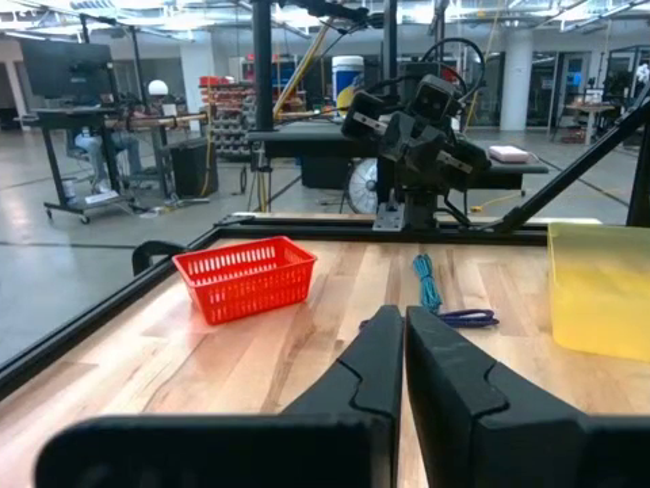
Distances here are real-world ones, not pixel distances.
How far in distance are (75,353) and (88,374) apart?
0.05 metres

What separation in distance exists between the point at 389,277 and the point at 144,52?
14.344 ft

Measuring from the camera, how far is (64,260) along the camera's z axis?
2.63 meters

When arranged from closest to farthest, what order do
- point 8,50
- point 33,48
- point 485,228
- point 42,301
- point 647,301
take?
point 647,301 < point 485,228 < point 42,301 < point 33,48 < point 8,50

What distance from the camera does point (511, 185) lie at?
0.99 m

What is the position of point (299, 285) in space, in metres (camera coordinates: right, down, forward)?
(-0.029, 0.050, 0.539)

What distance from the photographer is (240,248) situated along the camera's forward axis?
601mm

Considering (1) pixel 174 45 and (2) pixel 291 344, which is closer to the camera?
(2) pixel 291 344

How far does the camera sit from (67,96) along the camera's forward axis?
3313 millimetres

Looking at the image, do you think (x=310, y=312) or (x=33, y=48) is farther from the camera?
(x=33, y=48)

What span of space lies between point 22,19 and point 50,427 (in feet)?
16.36

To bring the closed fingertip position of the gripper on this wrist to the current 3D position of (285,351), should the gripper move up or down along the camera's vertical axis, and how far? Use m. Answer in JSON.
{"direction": "down", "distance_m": 0.090}

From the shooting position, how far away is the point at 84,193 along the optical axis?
11.697 feet

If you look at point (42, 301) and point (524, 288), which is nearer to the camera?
point (524, 288)

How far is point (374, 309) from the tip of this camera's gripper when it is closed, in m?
0.42

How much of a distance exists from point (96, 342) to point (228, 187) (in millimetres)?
3459

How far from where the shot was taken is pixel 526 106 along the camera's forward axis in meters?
3.97

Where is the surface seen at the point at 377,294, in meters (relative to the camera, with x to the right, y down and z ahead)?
(0.067, 0.064, 0.553)

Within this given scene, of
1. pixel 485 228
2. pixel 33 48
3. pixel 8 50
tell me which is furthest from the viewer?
pixel 8 50

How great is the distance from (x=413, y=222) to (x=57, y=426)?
54.8cm

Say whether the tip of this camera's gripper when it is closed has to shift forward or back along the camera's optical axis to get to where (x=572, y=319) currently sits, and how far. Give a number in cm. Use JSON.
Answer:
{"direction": "forward", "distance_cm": 29.5}

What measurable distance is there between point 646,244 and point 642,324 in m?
0.23

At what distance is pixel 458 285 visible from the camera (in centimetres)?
56.1

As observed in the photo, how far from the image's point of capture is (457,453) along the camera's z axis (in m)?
0.06

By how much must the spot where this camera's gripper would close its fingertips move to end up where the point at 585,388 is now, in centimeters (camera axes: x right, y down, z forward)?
(21.0, 10.7, 25.6)

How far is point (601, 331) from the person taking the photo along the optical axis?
1.298 ft

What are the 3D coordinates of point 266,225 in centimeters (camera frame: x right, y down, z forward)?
(-10.6, -3.3, 81.6)
